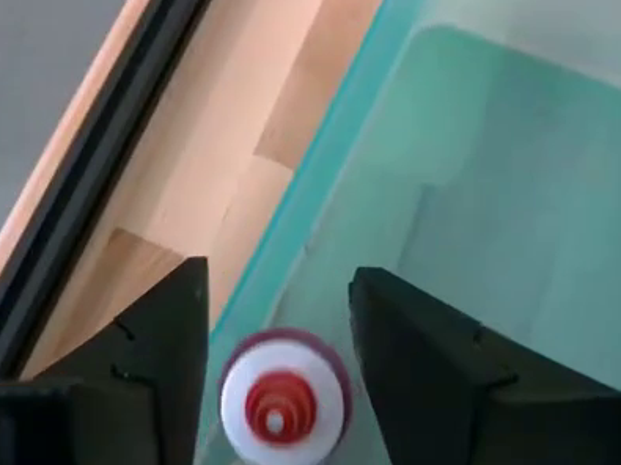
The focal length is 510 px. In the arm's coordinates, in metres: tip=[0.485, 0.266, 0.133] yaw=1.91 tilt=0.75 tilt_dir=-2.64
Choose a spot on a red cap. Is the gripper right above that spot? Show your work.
Red cap: at (280, 401)
Where the gripper would land: (303, 338)
Offset right in the image ~ -0.002 m
Offset up in the image ~ -0.024 m
Image right, in the arm's axes = (cos(yaw), sin(yaw)) = (cos(1.91), sin(1.91)) = (-0.333, 0.943)
Image up, in the arm's axes = (-sin(yaw), cos(yaw)) = (-0.943, -0.333)
Move = offset right * image right + offset up * image up = -0.002 * (-0.333, 0.943) + (-0.024) * (-0.943, -0.333) = (0.023, 0.006) m
Goal = tip + move = (0.485, 0.266) + (0.023, 0.006) = (0.508, 0.272) m
Length of the move = sqrt(0.023**2 + 0.006**2) = 0.024 m
Lined up (within 0.02 m)? 0.024 >= 0.02, so no
